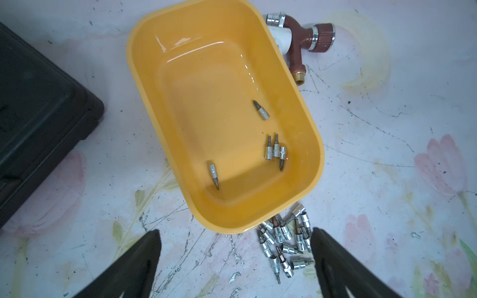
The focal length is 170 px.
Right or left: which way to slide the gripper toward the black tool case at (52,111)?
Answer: Left.
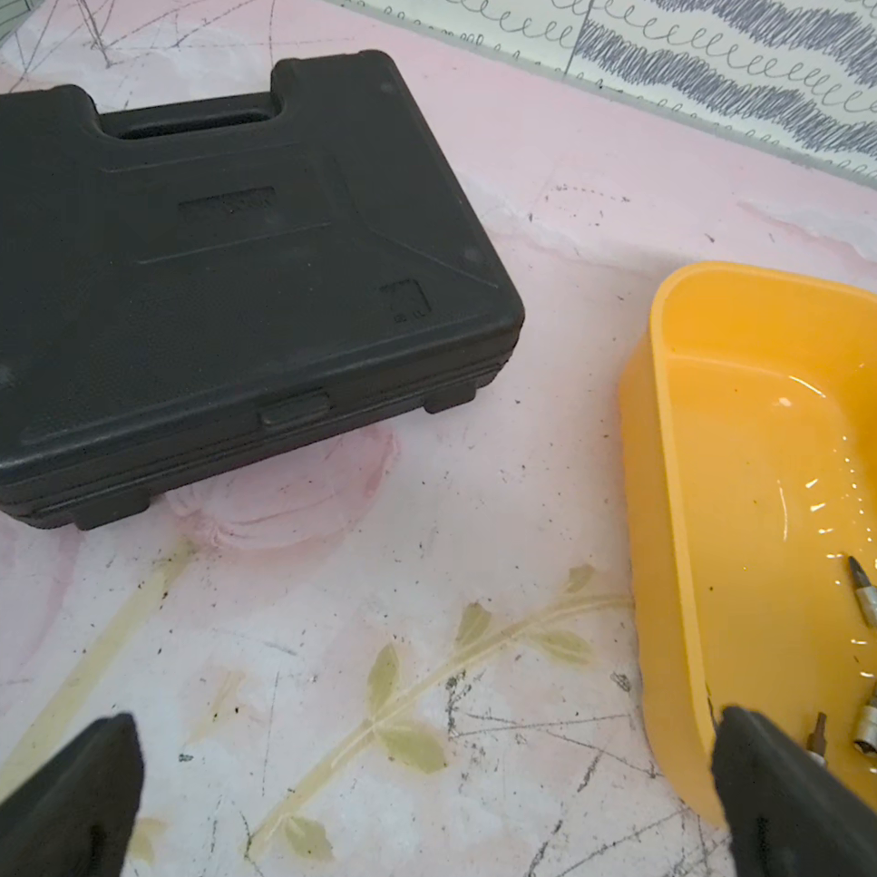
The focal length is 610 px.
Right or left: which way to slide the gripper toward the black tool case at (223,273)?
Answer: Left.
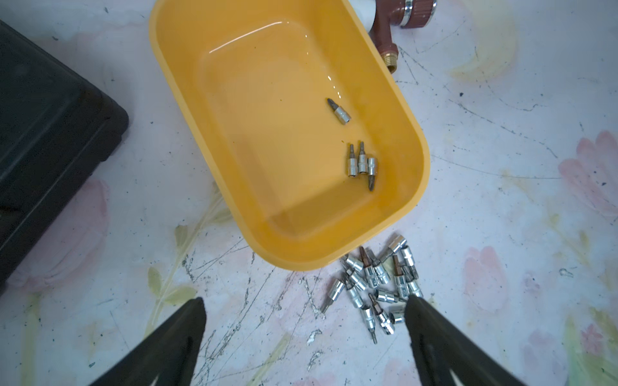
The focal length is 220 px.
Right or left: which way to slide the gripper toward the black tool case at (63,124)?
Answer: Left.
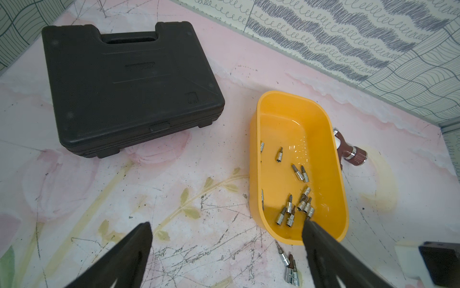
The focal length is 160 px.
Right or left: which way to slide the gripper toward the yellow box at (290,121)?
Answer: Right.
